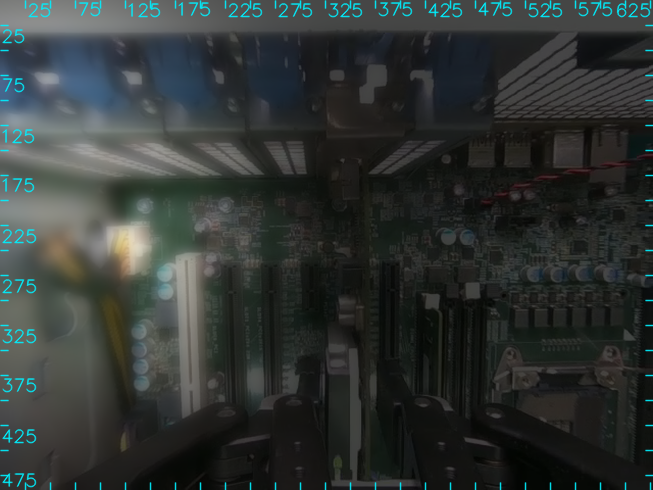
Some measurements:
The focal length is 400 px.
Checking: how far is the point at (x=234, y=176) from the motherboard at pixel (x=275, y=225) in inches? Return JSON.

{"result_in": 1.3}

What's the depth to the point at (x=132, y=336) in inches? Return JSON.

{"result_in": 8.1}

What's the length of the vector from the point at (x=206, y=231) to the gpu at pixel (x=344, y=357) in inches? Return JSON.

{"result_in": 4.1}

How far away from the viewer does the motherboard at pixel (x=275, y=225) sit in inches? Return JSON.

{"result_in": 8.3}

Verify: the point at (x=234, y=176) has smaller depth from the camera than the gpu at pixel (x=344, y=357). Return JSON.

{"result": false}

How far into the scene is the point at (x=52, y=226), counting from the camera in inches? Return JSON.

{"result_in": 6.3}

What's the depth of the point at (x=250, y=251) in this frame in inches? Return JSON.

{"result_in": 8.3}

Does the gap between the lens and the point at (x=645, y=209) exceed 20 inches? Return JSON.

{"result": false}

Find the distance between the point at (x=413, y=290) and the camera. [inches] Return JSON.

{"result_in": 8.4}

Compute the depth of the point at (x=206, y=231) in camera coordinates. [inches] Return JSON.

{"result_in": 8.2}

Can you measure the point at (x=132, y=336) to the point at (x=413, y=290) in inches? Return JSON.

{"result_in": 5.9}

